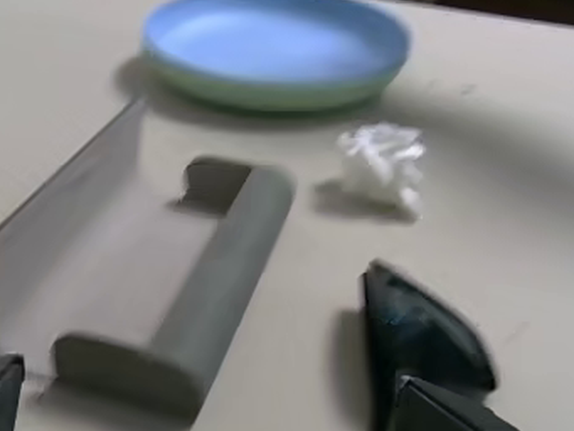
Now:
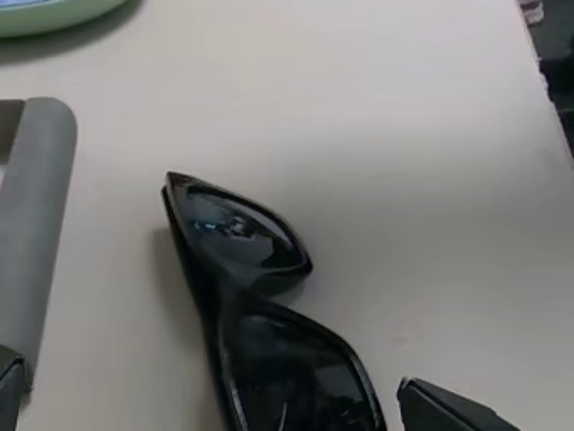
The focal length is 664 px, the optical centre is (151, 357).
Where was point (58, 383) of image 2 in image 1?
[220, 420]
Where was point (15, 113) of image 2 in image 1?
[241, 175]
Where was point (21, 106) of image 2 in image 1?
[248, 170]
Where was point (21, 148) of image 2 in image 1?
[240, 206]
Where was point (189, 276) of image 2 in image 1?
[369, 360]
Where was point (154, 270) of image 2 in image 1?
[335, 345]
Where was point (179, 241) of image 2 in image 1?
[368, 326]
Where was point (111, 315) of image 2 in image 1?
[285, 375]
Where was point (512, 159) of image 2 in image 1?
out of view
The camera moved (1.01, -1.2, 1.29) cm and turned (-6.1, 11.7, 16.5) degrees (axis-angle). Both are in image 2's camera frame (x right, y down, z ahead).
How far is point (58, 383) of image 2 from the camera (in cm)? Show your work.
Same point in image 1: (220, 420)
Lens distortion: small
Without the rotation = (220, 420) rotated by (6.1, -11.7, -16.5) degrees = (91, 347)
Disparity in y = 347 - 383 = -36 px
Pixels from centre = 347 - 357 = -10 px
Depth = (focal length * move down - pixels from centre * move ahead) / disparity = (664 * (-1.2) - (-10) * 1.29) / (-36) = (-796.8 - (-12.9)) / (-36) = -783.9 / (-36) = 21.8 cm
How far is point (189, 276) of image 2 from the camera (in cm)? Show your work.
Same point in image 1: (369, 360)
Lens distortion: small
Without the rotation = (369, 360) rotated by (6.1, -11.7, -16.5) degrees = (212, 250)
Disparity in y = 250 - 276 = -26 px
Pixels from centre = 250 - 357 = -107 px
Depth = (focal length * move down - pixels from centre * move ahead) / disparity = (664 * (-1.2) - (-107) * 1.29) / (-26) = (-796.8 - (-138.03)) / (-26) = -658.77 / (-26) = 25.3 cm
